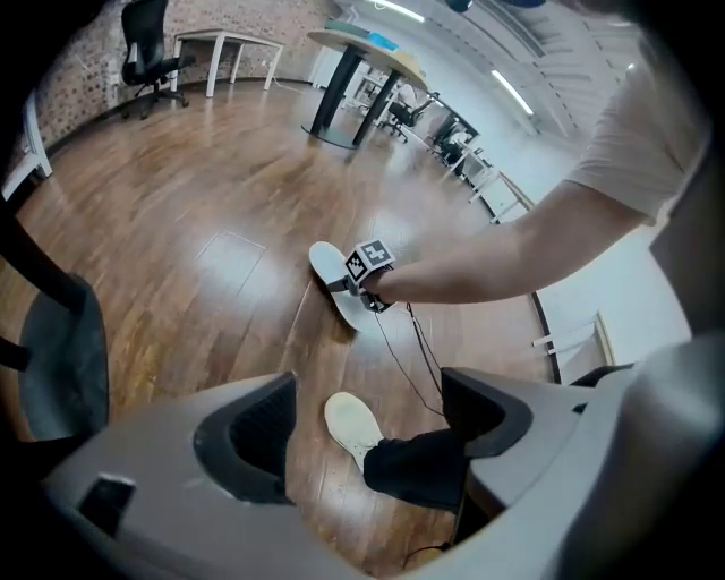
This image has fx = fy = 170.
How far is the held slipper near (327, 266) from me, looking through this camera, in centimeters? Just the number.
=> 53.1
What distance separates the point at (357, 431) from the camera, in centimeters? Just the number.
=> 40.4
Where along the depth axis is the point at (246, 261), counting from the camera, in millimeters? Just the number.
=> 470
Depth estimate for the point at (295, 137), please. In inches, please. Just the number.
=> 36.2
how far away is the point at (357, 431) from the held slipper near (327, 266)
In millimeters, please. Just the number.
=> 503
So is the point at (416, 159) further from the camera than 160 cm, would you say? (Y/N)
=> Y
